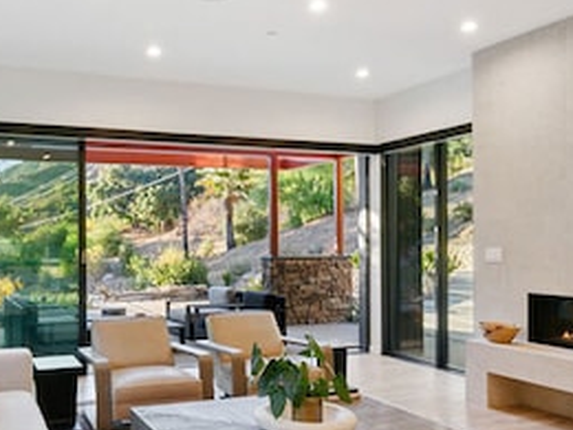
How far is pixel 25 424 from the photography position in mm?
2745

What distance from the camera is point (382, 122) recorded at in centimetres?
744

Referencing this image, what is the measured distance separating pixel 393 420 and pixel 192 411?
104 centimetres

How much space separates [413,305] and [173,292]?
597 cm

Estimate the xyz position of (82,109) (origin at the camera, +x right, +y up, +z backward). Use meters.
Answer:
(-1.95, 1.00, -5.82)

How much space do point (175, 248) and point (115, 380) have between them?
9.65 metres

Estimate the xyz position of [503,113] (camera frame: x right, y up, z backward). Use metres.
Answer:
(1.69, 0.80, -5.55)

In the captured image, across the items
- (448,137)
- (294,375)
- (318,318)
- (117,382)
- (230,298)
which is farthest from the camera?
(318,318)

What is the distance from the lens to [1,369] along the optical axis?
11.2 feet

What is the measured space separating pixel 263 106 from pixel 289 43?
1539mm

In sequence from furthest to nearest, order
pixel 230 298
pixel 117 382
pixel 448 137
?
pixel 230 298 > pixel 448 137 > pixel 117 382

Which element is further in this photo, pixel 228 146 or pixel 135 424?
pixel 228 146

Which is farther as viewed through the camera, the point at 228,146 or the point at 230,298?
the point at 230,298

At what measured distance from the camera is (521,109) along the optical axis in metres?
5.41

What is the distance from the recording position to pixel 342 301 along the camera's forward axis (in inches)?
438

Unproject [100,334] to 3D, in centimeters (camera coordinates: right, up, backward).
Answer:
(-133, -85, -429)

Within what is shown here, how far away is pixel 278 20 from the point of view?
4798mm

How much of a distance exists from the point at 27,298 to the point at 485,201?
4128 millimetres

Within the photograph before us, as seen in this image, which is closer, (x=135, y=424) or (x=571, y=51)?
(x=135, y=424)

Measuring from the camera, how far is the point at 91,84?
231 inches

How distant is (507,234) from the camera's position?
5.49 meters

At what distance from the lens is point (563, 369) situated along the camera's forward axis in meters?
4.70

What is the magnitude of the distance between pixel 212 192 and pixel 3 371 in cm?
1023
